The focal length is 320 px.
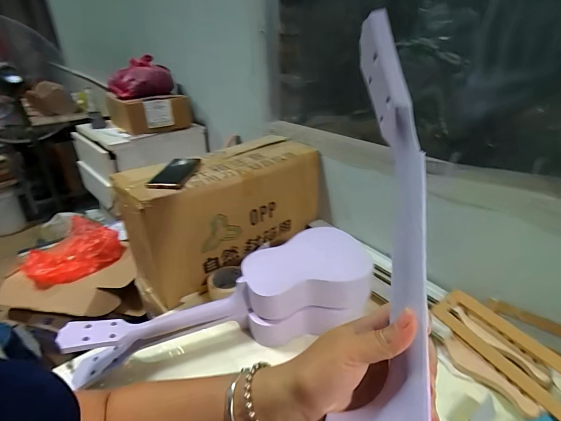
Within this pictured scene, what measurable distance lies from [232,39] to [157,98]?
0.37 metres

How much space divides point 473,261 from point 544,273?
128mm

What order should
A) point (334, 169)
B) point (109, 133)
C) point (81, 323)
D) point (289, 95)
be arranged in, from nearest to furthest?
point (81, 323) < point (334, 169) < point (109, 133) < point (289, 95)

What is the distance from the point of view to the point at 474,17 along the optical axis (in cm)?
84.9

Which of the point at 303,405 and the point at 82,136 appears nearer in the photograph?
the point at 303,405

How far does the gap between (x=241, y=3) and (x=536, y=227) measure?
0.93m

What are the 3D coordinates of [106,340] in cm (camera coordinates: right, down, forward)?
(-30.5, 22.7, 57.7)

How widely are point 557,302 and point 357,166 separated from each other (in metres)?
0.55

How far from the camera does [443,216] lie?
26.20 inches

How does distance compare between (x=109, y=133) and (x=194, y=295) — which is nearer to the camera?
(x=194, y=295)

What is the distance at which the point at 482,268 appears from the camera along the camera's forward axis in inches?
26.92

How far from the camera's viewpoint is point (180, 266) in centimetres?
73.9

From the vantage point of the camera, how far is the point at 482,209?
622 millimetres

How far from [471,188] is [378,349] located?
0.53 m

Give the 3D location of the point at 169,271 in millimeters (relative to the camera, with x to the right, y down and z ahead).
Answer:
(-249, 138, 733)

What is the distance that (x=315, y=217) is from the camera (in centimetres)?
103.7

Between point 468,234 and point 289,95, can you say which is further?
point 289,95

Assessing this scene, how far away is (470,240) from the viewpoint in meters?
0.66

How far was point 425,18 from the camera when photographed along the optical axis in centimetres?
84.0

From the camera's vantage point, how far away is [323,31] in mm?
1102

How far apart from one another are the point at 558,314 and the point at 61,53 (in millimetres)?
2872

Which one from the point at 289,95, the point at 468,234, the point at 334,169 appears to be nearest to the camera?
the point at 468,234

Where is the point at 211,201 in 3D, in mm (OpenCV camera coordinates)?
(-155, -20, 733)
